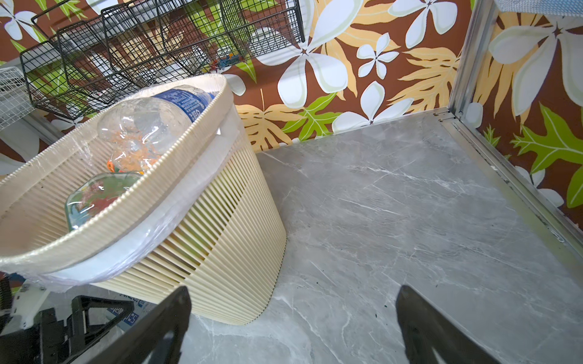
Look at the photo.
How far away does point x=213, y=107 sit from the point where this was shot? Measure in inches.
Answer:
7.8
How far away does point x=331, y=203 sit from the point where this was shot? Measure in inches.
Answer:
17.9
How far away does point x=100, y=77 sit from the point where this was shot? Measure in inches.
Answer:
21.2
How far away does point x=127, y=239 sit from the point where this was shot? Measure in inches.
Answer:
5.7
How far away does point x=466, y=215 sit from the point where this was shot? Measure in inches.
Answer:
14.1
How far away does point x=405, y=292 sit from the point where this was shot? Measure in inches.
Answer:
3.3
